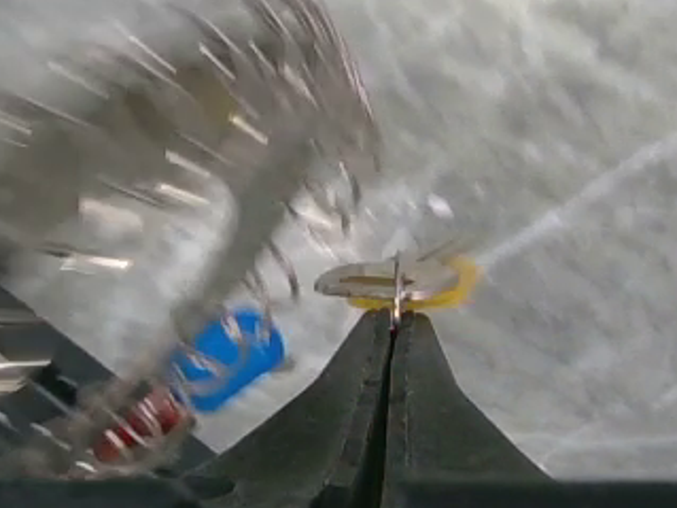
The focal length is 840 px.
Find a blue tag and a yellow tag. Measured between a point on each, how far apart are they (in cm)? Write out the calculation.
Blue tag: at (249, 358), depth ~ 32.1 cm
Yellow tag: at (457, 296), depth ~ 30.3 cm
Gap across the image ~ 8.3 cm
Depth gap = 32.1 - 30.3 = 1.8 cm
Straight-line distance = sqrt(gap across the image**2 + depth gap**2) = sqrt(8.3**2 + 1.8**2) = 8.5 cm
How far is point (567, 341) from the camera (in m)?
0.302
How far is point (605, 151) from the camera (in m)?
0.292
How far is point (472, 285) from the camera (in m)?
0.305
